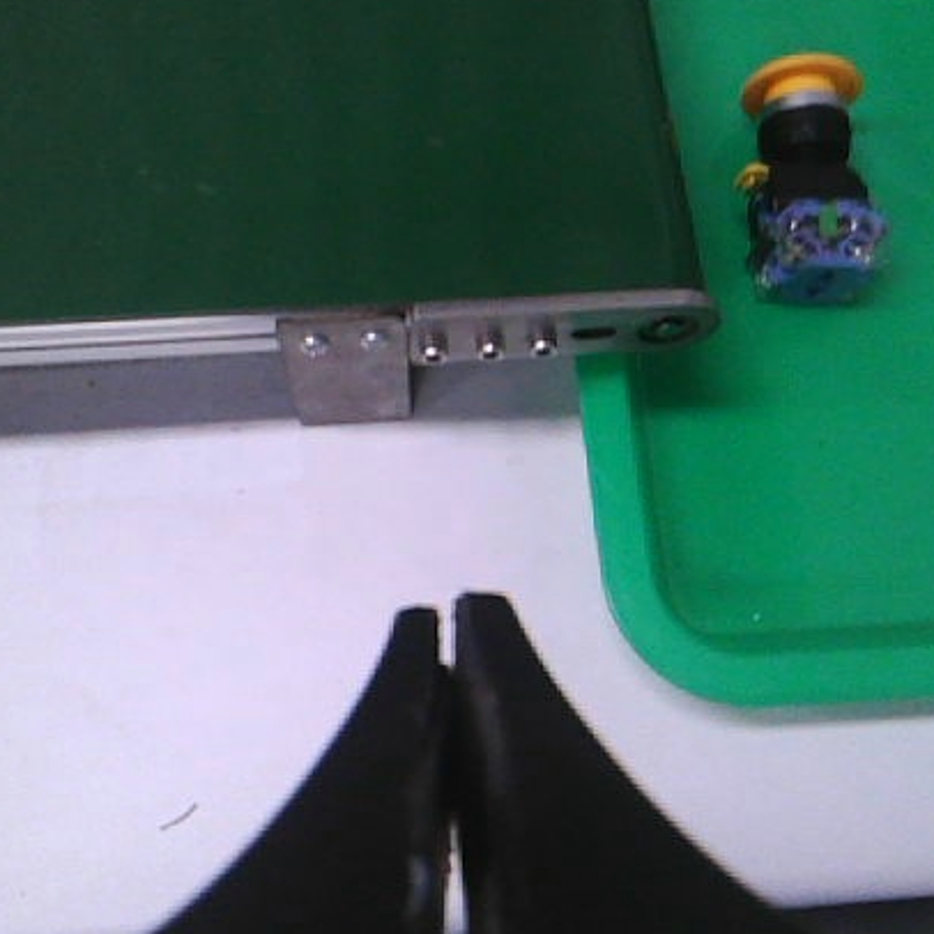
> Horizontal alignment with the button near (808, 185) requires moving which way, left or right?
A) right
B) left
A) right
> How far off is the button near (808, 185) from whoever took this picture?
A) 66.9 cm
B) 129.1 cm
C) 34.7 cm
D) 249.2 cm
C) 34.7 cm
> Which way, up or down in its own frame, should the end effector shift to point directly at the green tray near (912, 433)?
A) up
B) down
B) down
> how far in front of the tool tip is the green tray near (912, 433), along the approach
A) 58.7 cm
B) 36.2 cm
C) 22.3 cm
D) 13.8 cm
C) 22.3 cm
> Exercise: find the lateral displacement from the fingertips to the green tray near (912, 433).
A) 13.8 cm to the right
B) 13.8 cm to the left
A) 13.8 cm to the right
